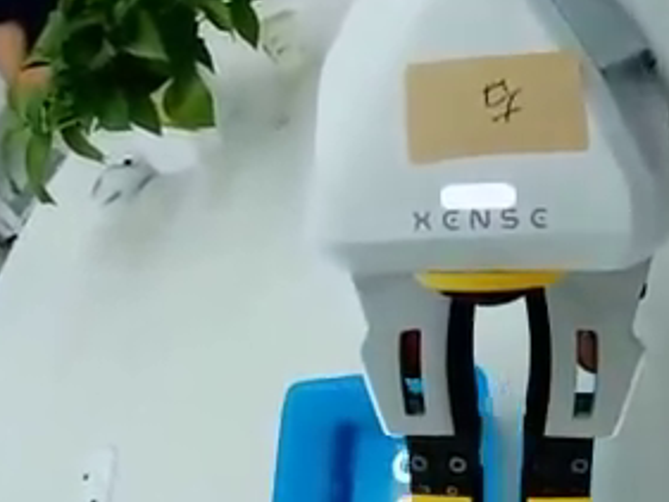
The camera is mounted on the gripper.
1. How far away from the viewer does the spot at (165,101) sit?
54.7 centimeters.
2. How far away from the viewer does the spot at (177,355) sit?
44.7 centimeters.
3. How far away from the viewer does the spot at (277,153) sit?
58.8 centimeters.
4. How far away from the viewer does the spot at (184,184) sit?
65.2 centimeters.
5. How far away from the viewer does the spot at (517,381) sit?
28.7 centimeters.
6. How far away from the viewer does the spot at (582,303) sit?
12.5 centimeters.
